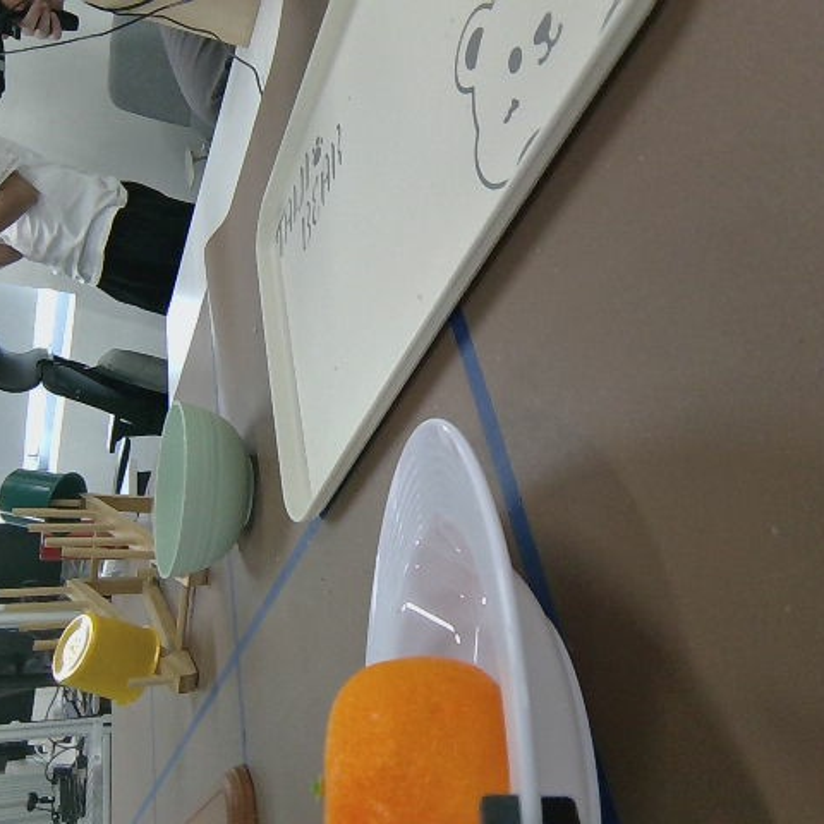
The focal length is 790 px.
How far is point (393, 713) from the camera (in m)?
0.194
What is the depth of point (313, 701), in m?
0.456
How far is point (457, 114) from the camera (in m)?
0.343
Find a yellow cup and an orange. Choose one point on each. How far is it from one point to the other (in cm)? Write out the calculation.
Yellow cup: at (102, 653), depth ≈ 72.3 cm
Orange: at (414, 742), depth ≈ 18.6 cm
Gap across the image ≈ 34.7 cm
Depth gap = 72.3 − 18.6 = 53.7 cm
Total distance = √(gap across the image² + depth gap²) = √(34.7² + 53.7²) = 63.9 cm
